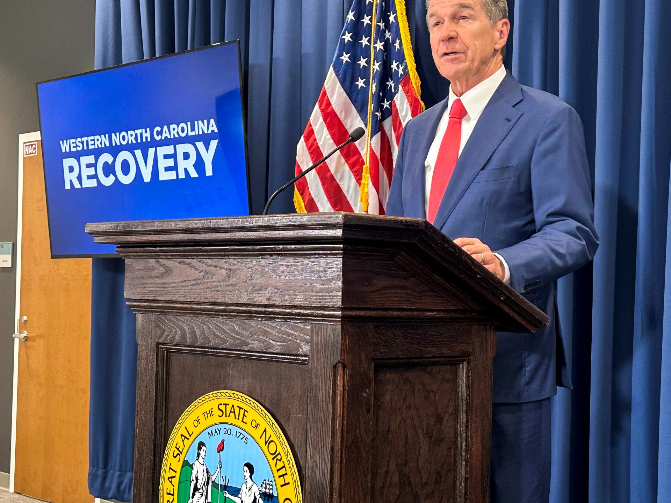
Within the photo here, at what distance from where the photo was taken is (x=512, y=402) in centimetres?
139

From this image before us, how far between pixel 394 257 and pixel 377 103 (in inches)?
72.4

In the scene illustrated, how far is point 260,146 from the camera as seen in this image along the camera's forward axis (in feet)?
10.6

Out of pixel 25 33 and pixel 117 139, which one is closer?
pixel 117 139

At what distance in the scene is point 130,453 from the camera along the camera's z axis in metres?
3.51

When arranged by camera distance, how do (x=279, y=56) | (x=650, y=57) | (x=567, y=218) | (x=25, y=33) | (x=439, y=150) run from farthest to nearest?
(x=25, y=33) → (x=279, y=56) → (x=650, y=57) → (x=439, y=150) → (x=567, y=218)

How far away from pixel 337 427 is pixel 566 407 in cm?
140

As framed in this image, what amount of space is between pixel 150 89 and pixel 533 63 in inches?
65.0

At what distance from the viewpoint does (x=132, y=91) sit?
3283mm

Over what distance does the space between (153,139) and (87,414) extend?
5.61ft

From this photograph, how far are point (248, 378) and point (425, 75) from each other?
1878mm

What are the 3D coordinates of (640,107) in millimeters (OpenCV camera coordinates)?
(868, -409, 2141)

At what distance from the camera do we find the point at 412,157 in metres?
1.75

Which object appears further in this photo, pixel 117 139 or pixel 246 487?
pixel 117 139

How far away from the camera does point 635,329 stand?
2048mm

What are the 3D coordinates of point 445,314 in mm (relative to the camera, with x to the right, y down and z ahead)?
(151, 87, 1044)

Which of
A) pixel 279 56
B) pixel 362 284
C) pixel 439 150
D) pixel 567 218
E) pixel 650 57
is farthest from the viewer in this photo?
pixel 279 56

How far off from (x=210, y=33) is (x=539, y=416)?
2.54m

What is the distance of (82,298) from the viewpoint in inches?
164

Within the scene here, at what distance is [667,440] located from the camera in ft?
6.27

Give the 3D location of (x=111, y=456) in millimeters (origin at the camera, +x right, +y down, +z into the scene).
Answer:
(-1047, 957, 3620)

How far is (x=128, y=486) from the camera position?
3536mm

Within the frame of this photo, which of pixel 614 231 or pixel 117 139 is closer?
pixel 614 231
